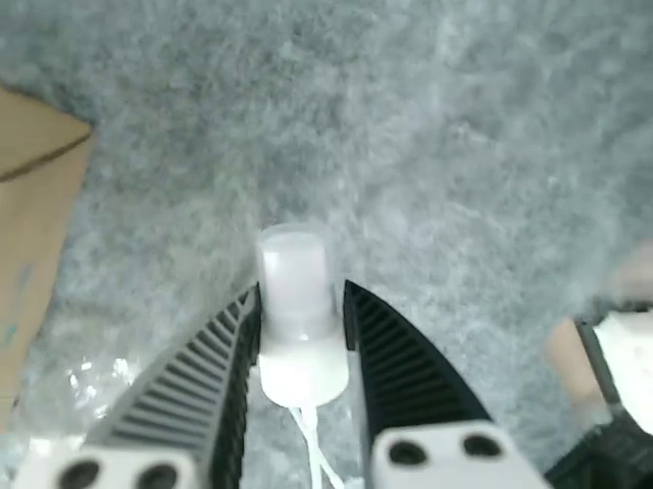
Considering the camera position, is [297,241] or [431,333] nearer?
[297,241]

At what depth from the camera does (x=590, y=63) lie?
0.405ft

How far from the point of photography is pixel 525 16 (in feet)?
0.387

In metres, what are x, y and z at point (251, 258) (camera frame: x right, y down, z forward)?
(-0.025, 0.004, 0.156)

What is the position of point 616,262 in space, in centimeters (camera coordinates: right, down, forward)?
(9.8, 0.5, 15.4)

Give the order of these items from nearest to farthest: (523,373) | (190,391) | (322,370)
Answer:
(190,391) → (322,370) → (523,373)

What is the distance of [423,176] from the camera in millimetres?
141

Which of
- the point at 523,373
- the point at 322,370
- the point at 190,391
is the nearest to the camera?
the point at 190,391

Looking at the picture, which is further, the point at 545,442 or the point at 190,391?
the point at 545,442

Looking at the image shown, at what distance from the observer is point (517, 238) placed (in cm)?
15.1

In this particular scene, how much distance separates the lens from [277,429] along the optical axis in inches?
7.73

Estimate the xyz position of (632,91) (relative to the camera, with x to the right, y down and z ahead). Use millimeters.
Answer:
(85, -43, 127)

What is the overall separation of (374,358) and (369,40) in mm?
82

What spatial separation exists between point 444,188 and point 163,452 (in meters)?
0.106

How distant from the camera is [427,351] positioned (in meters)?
0.101

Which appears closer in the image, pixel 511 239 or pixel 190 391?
pixel 190 391

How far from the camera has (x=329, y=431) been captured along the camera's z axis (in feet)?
0.639

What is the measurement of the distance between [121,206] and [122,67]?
0.141ft

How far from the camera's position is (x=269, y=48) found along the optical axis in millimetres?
123

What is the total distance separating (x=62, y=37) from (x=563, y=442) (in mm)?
233

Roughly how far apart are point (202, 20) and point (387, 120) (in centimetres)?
5.6

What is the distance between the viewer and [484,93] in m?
0.128

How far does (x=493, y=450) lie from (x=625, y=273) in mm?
114
